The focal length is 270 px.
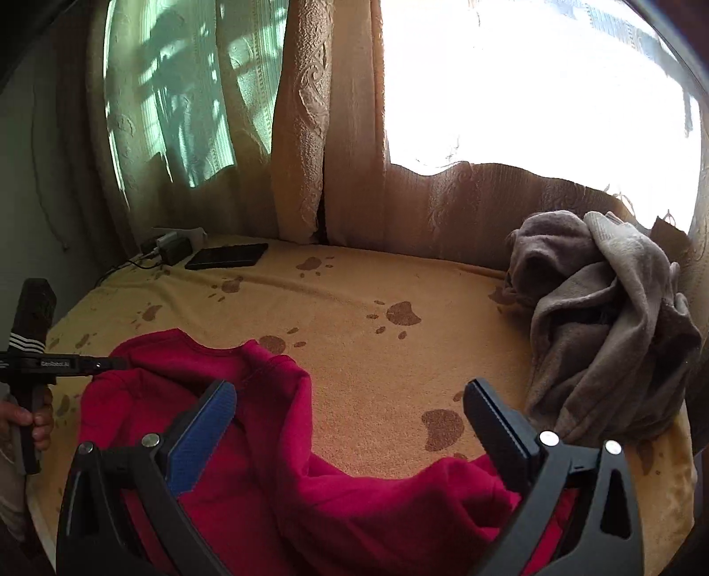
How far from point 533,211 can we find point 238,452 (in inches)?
18.10

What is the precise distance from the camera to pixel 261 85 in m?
0.324

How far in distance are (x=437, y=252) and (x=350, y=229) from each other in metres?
0.150

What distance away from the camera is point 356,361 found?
27.8 centimetres

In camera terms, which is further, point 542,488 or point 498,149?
point 498,149

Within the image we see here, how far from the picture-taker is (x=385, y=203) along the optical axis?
1.298 feet

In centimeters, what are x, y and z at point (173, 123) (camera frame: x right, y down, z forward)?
(-37.6, -38.2, 40.3)

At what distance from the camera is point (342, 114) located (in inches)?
12.27

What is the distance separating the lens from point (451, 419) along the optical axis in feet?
0.699

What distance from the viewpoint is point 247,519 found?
0.139 meters

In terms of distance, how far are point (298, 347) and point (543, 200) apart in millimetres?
390

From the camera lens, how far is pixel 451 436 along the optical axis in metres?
0.200

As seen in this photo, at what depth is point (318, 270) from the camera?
1.391 ft

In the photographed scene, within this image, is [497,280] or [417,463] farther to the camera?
[497,280]

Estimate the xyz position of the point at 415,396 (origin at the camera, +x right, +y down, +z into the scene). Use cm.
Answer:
(6.3, 8.9, 23.7)

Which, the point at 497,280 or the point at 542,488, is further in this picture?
the point at 497,280

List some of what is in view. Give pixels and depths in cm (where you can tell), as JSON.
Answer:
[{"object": "bed", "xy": [355, 377], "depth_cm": 26.2}, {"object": "yellow paw-print blanket", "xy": [377, 377], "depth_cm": 26.0}, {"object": "crumpled crimson fleece garment", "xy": [284, 443]}, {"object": "rumpled grey-beige fleece garment", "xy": [607, 337]}]

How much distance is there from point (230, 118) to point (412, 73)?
0.983ft
